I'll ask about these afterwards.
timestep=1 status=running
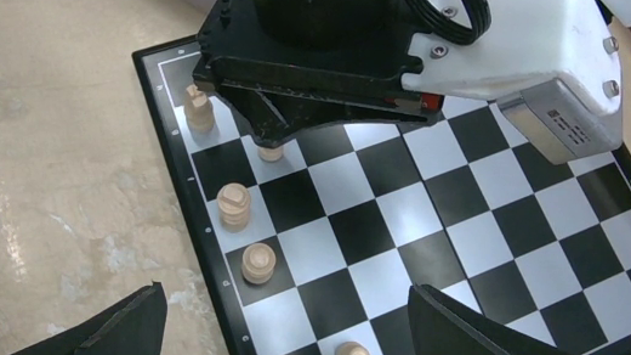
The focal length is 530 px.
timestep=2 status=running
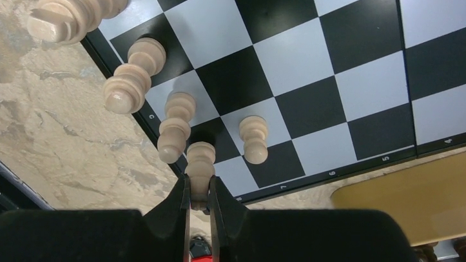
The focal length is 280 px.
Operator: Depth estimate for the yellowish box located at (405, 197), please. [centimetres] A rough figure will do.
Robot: About 18 cm.
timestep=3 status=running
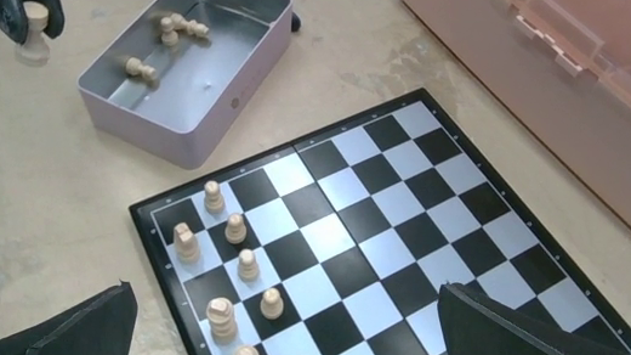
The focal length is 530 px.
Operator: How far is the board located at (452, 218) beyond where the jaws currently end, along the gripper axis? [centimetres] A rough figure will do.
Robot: About 19 cm.
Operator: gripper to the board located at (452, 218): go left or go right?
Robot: Right.
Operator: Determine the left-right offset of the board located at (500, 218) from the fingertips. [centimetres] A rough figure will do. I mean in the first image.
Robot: Right: 13 cm.
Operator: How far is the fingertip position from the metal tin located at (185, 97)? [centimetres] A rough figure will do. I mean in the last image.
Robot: About 37 cm.
